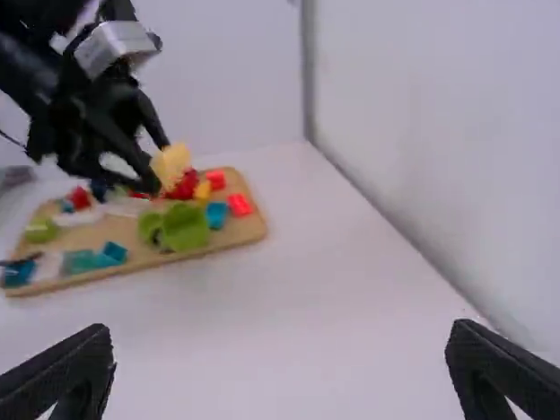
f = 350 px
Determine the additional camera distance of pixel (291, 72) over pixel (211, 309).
384 millimeters.
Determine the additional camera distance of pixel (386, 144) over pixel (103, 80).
290 millimeters.
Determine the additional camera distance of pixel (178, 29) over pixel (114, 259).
213 millimeters.
